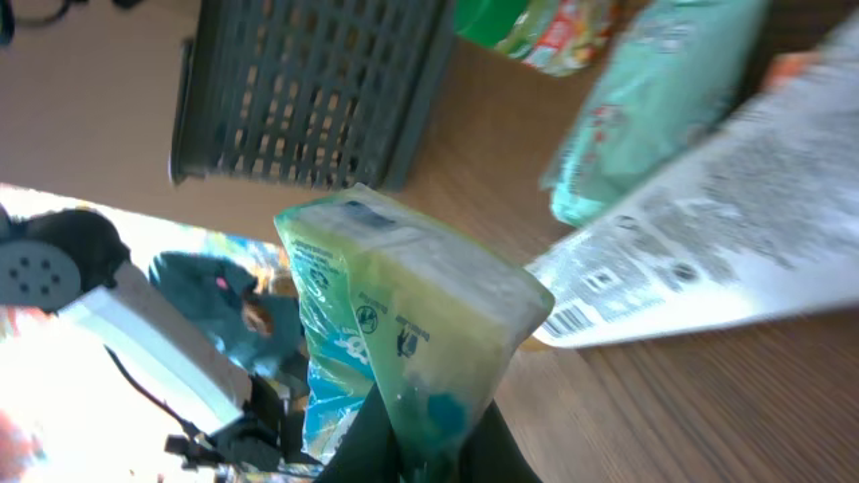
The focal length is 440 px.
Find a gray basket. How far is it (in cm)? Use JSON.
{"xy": [312, 73], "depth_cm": 50.2}
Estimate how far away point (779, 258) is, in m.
0.121
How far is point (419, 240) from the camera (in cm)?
8.4
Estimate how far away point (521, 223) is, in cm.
31.9
